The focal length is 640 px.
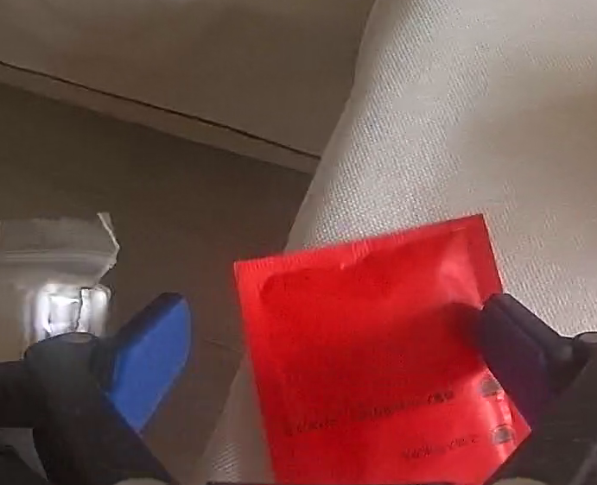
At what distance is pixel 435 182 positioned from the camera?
174 mm

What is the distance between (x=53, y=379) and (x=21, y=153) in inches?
32.12

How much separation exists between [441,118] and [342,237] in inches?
1.72

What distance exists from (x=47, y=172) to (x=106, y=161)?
92 mm

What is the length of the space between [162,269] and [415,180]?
59.1cm

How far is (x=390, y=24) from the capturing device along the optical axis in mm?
190

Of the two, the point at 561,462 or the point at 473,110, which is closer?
the point at 561,462

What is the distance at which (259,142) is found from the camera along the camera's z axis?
0.58 meters

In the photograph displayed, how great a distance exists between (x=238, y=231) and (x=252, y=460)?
0.56 m

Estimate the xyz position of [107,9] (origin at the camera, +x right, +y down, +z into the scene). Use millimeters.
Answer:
(-119, -140, 364)

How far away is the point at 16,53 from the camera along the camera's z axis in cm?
52.6

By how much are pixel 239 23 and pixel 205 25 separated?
0.088ft

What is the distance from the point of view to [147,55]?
1.355 feet

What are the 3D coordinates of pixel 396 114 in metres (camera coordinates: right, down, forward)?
(0.028, -0.036, 0.180)

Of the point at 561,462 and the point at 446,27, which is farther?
the point at 446,27

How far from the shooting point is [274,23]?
1.027 feet

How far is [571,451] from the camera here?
0.07 metres

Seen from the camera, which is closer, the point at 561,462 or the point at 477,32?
the point at 561,462

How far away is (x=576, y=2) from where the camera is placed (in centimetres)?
17.3

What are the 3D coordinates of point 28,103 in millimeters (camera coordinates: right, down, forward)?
(-376, -183, 821)

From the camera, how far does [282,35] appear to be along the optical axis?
31.9 centimetres
